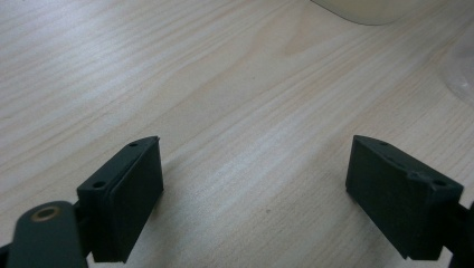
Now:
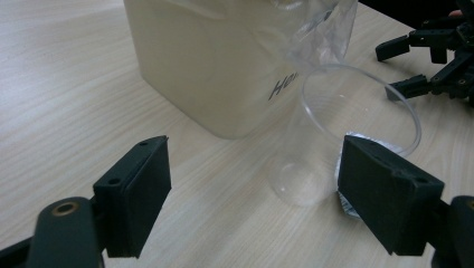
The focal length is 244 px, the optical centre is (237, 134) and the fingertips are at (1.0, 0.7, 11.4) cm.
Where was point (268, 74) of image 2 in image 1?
out of view
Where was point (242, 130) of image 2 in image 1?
[388, 13]
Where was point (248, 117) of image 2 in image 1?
out of view
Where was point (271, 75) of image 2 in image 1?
out of view
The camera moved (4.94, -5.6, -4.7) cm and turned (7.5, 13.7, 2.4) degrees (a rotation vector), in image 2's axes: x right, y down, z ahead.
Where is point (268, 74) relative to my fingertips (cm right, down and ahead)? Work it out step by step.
In image 1: out of view, so can't triangulate
Estimated depth: about 16.7 cm
Right of the camera = (x - centre x) * depth / focal length = (268 - 237) * 16.7 / 244 = 2.1 cm
Down from the camera = (y - centre y) * depth / focal length = (74 - 134) * 16.7 / 244 = -4.1 cm
From the fingertips = (right, down, depth) - fingertips = (2.1, -4.1, 16.7) - (1.0, 0.7, 11.4) = (1.1, -4.8, 5.3) cm
Between the fingers? no
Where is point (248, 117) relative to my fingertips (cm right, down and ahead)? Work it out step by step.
In image 1: out of view, so can't triangulate
Estimated depth: about 20.3 cm
Right of the camera = (x - centre x) * depth / focal length = (248 - 237) * 20.3 / 244 = 0.9 cm
Down from the camera = (y - centre y) * depth / focal length = (117 - 134) * 20.3 / 244 = -1.4 cm
From the fingertips = (right, down, depth) - fingertips = (0.9, -1.4, 20.3) - (1.0, 0.7, 11.4) = (-0.1, -2.1, 8.9) cm
Between the fingers? no
